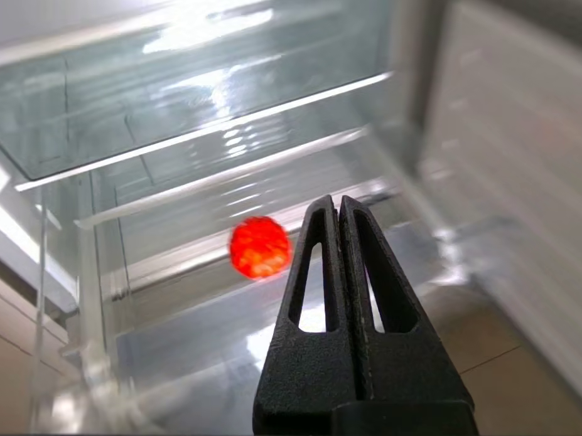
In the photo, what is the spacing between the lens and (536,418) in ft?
3.74

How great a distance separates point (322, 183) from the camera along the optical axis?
62.3 cm

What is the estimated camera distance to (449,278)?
523 mm

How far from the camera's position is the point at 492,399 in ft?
3.90

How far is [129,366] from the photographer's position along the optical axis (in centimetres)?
46.4

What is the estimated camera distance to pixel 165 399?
440mm

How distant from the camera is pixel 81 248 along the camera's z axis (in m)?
0.56

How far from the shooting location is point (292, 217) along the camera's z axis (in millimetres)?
621

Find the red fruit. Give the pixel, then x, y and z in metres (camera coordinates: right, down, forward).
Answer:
[260, 248], at (-0.040, 0.038, 0.528)

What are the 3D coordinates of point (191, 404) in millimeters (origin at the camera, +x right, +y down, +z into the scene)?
(-105, 198, 434)

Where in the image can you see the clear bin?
(181, 102)

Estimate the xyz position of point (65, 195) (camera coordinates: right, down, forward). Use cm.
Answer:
(-28.6, -2.9, 52.5)
